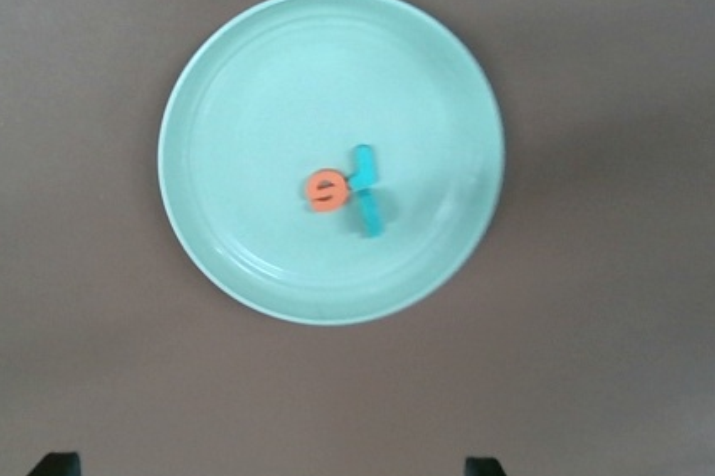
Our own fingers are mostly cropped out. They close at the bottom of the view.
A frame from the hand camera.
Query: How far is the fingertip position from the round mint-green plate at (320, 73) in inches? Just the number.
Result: 10.3
